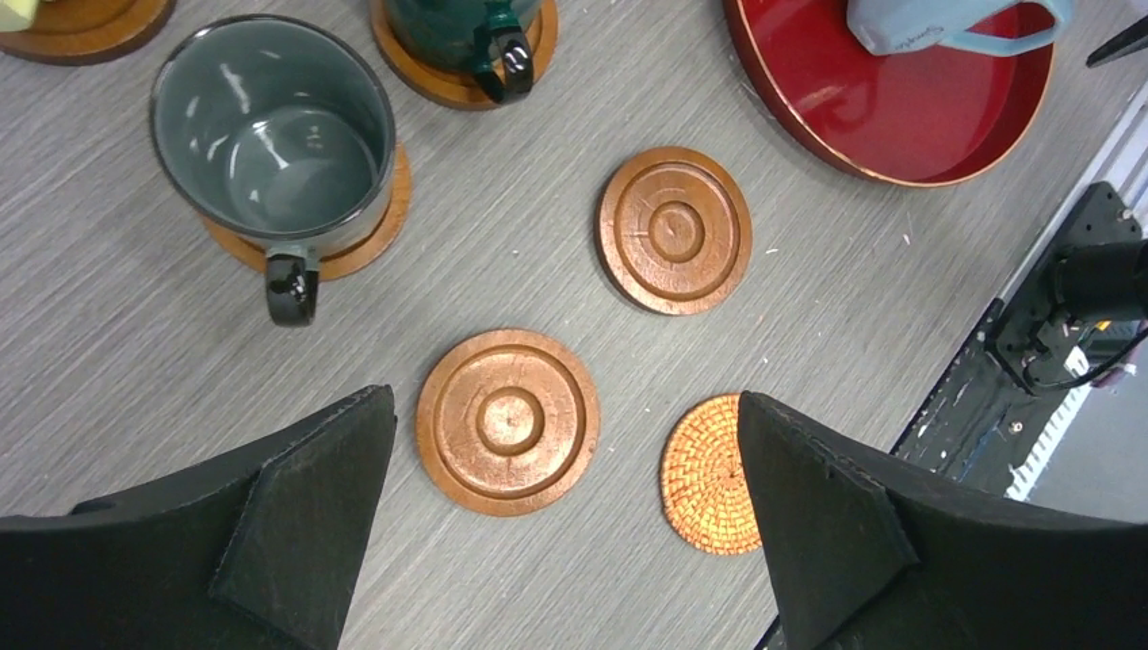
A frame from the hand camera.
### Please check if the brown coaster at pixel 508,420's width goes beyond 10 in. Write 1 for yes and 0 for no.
0

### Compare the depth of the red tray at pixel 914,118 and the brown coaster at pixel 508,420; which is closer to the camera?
The brown coaster.

